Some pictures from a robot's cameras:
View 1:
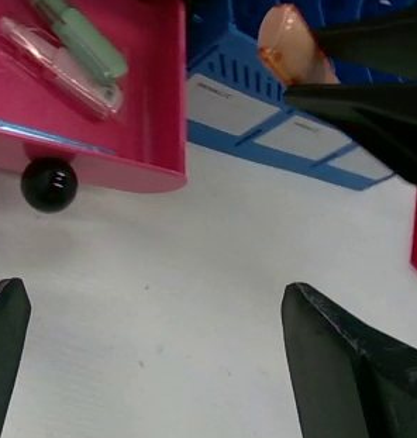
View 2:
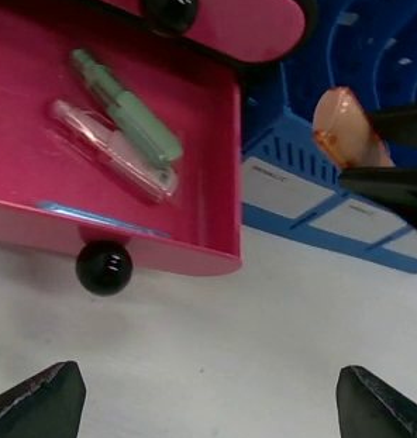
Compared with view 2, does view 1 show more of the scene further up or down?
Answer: Down
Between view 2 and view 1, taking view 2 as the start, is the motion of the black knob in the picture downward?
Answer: No
